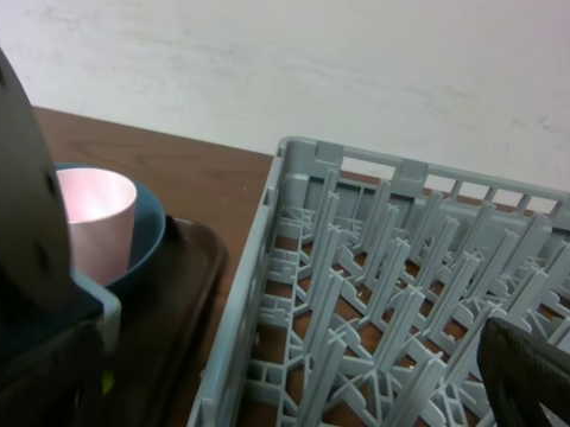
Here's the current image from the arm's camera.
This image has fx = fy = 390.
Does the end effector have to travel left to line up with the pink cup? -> Yes
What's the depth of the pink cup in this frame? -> 11.9 inches, roughly.
